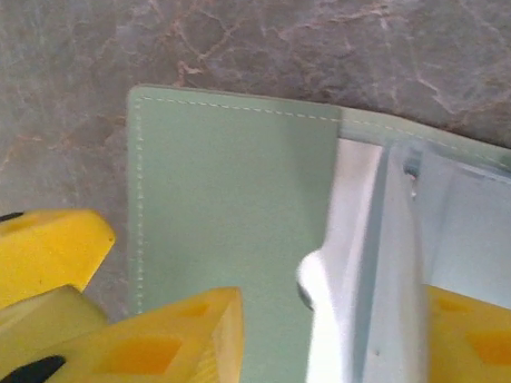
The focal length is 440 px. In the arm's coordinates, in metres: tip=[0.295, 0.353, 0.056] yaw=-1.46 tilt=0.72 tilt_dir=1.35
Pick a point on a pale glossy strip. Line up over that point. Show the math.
Pale glossy strip: pixel (342, 233)
Spot straight below the gripper: (391, 251)
Error right in the image ≈ -0.019 m
Error up in the image ≈ -0.002 m
Image right, in the arm's axes = (cos(yaw), sin(yaw)) = (cos(-1.46), sin(-1.46)) = (0.111, -0.994)
Image up, in the arm's axes = (-sin(yaw), cos(yaw)) = (0.994, 0.111)
Move = error right × image right + error up × image up = -0.019 × (0.111, -0.994) + (-0.002) × (0.994, 0.111) = (-0.004, 0.019) m
Goal = tip + move = (0.295, 0.353) + (-0.004, 0.019) = (0.291, 0.372) m
Distance to move = √((-0.004)² + 0.019²) = 0.019 m
Already lined up (within 0.02 m)? 0.019 < 0.02, so yes
